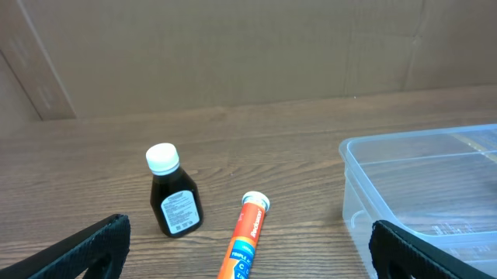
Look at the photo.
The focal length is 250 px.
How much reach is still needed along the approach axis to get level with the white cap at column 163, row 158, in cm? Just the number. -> 14.7
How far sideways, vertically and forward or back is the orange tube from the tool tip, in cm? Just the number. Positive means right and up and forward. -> [-0.7, -13.0, +9.7]
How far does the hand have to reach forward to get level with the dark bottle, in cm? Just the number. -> 14.1
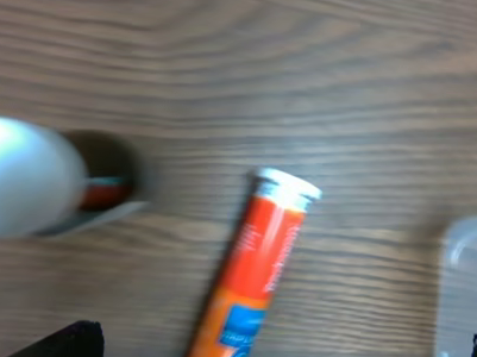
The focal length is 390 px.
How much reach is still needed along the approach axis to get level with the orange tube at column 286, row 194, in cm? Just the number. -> 9.9
